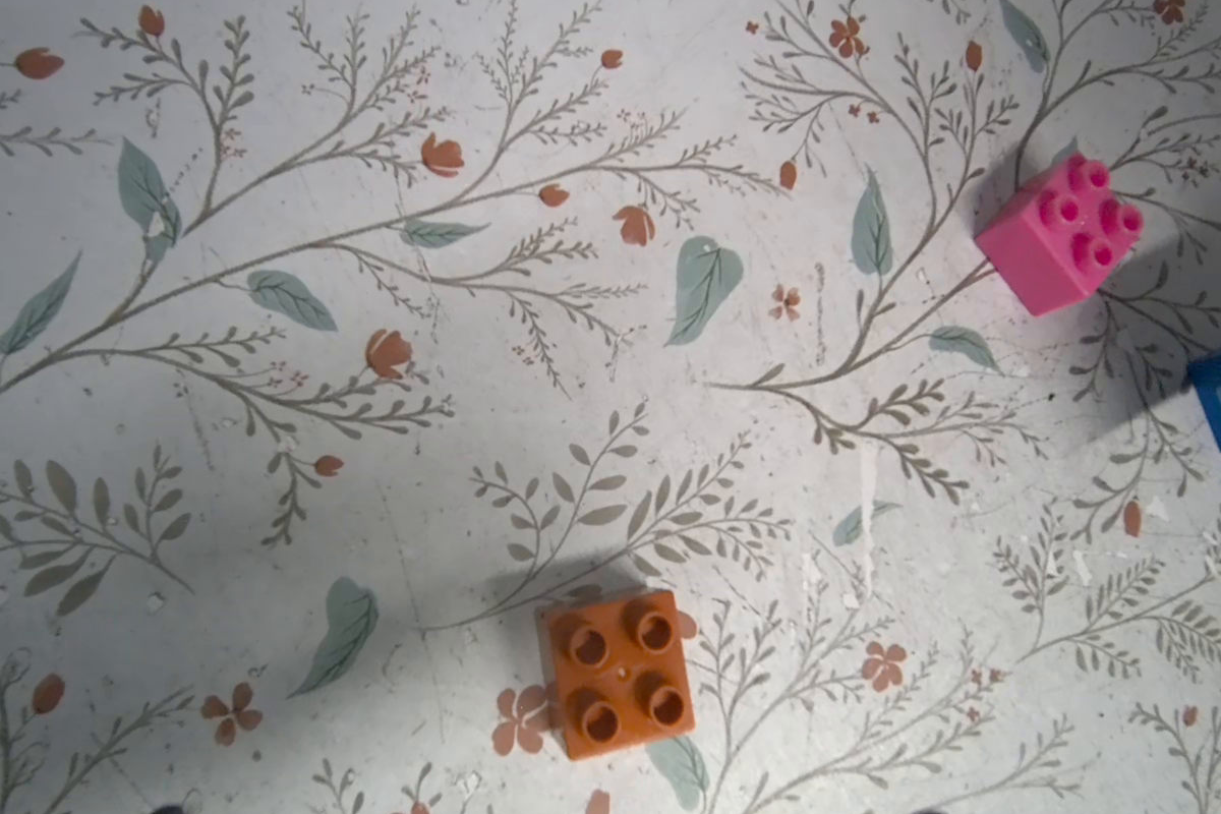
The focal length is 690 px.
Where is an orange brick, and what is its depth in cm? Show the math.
Location: (620, 679)
Endpoints: (553, 685), (684, 662)
Size in the image = sqrt((684 - 553)**2 + (685 - 662)**2) = 133 px
Physical size ~ 3.2 cm
Depth = focal length * physical size / size in the image = 690 * 3.2 / 133 = 16.6 cm
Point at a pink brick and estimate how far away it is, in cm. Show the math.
Location: (1061, 234)
Endpoints: (1025, 185), (1101, 283)
Size in the image = sqrt((1101 - 1025)**2 + (283 - 185)**2) = 124 px
Physical size ~ 3.5 cm
Depth = focal length * physical size / size in the image = 690 * 3.5 / 124 = 19.5 cm
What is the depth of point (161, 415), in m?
0.162
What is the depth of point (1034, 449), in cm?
21.5
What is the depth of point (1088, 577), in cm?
21.4
